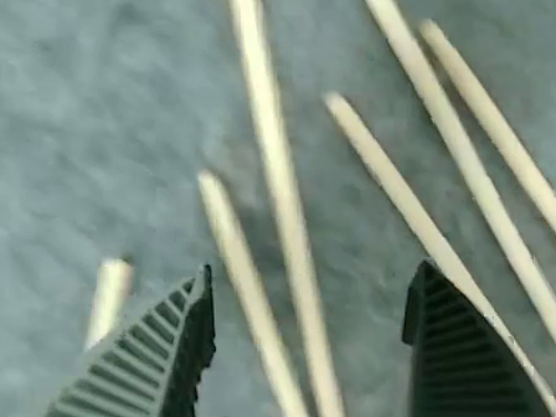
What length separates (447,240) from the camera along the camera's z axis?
0.165m

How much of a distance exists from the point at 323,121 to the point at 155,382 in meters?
0.090

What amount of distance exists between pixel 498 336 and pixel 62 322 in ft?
0.350

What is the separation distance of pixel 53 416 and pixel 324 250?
9.0cm

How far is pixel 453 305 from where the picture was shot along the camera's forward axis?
0.114m

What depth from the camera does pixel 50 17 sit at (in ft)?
0.469

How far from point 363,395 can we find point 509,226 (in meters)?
0.066

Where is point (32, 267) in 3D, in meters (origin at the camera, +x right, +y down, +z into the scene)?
(-0.064, 0.015, 0.145)

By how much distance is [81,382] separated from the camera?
0.090m

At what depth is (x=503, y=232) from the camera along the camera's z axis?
16.7 cm

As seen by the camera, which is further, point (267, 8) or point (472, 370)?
point (267, 8)

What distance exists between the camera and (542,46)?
168mm

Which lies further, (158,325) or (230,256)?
(230,256)

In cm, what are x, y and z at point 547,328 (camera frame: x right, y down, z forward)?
(8.2, 3.7, 17.2)

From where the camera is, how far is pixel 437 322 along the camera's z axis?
0.111 metres

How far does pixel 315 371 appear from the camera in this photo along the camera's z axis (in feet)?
0.520

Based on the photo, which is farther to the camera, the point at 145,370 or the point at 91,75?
the point at 91,75

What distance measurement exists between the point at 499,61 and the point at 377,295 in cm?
7.7

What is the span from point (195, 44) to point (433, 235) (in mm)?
85

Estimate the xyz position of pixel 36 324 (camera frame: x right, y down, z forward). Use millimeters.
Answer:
(-63, 30, 146)

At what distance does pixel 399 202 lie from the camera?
0.161 meters
